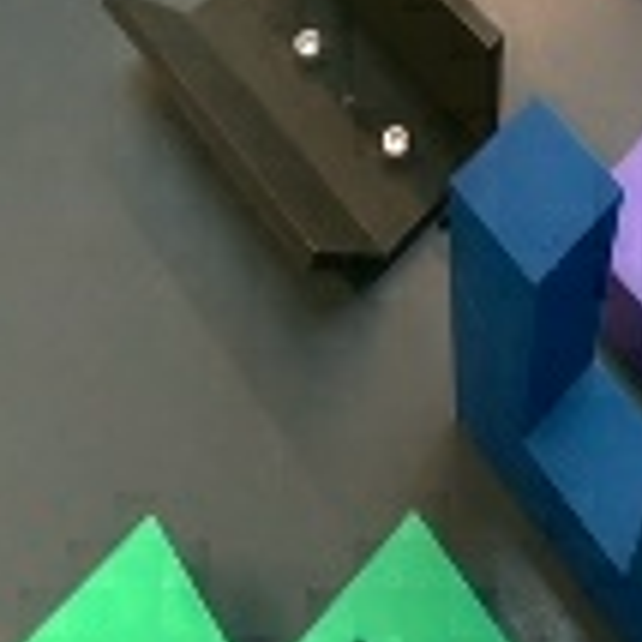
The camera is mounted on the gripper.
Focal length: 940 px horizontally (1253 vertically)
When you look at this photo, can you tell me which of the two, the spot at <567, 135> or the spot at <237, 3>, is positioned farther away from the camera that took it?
the spot at <237, 3>
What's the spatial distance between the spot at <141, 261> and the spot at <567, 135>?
17.6cm
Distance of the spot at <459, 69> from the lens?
32.3cm
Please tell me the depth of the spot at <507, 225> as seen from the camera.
21.4cm
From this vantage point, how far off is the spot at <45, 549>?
31.1cm
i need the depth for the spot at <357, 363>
31.9cm
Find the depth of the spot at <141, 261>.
34.7cm
